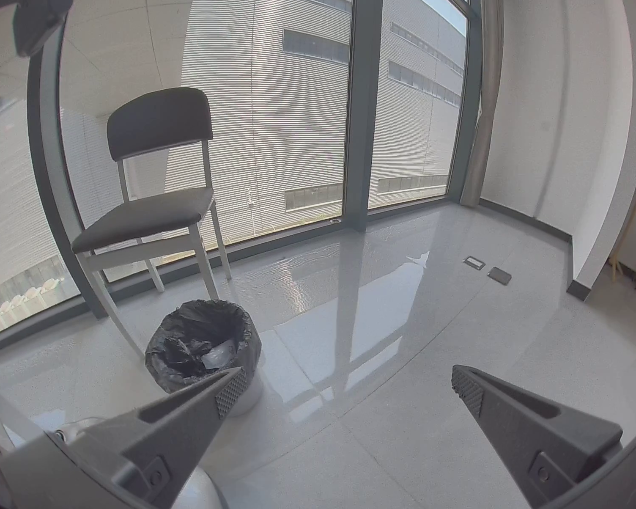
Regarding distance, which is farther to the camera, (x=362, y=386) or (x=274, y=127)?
(x=274, y=127)

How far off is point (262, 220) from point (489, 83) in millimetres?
2393

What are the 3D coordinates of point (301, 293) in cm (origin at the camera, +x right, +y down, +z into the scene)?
(-7.2, 16.5, 91.9)

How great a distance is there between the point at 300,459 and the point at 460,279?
3.318ft

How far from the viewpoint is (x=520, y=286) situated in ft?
2.851

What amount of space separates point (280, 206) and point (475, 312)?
3.677 feet

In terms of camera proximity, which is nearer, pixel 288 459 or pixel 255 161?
pixel 288 459

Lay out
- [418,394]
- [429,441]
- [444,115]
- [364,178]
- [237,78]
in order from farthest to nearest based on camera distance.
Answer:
1. [444,115]
2. [364,178]
3. [237,78]
4. [418,394]
5. [429,441]

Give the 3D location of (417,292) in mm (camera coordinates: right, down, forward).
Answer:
(435, 168, 892)

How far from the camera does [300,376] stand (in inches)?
23.67

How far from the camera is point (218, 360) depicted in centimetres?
47.5

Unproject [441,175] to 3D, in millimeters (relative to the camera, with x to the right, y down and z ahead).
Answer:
(1244, -826, 1954)

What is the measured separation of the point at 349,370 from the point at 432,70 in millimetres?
2183

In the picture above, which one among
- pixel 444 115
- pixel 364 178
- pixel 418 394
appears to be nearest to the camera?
pixel 418 394

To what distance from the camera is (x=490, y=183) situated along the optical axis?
1.881m

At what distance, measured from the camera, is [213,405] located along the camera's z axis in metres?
0.069

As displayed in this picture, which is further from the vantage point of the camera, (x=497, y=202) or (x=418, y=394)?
(x=497, y=202)

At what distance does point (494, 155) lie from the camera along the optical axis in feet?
5.735

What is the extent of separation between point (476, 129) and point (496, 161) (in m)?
0.416

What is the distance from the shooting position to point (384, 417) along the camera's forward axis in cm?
47.6

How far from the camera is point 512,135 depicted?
5.011 ft

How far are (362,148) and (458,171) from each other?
4.878 ft

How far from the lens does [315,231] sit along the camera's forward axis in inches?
52.77
